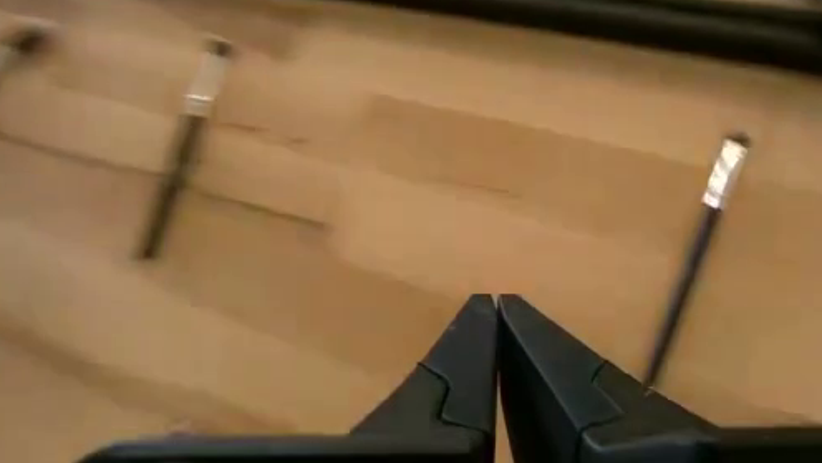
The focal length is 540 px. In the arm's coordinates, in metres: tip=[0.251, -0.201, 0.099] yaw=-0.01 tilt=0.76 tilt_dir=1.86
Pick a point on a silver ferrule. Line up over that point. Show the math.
Silver ferrule: at (733, 150)
Where the gripper would land: (556, 375)
Offset right in the picture ≈ 0.079 m
Offset up in the picture ≈ 0.090 m
Picture right, in the arm's axes = (cos(yaw), sin(yaw)) = (cos(-0.01), sin(-0.01)) = (1.000, -0.010)
Picture up, in the arm's axes = (-sin(yaw), cos(yaw)) = (0.010, 1.000)
Move = offset right × picture right + offset up × picture up = 0.079 × (1.000, -0.010) + 0.090 × (0.010, 1.000) = (0.080, 0.089) m
Target = tip + move = (0.251, -0.201) + (0.080, 0.089) = (0.331, -0.112) m
Length of the move = √(0.080² + 0.089²) = 0.120 m
Lined up already (within 0.02 m)? 0.120 ≥ 0.02, so no
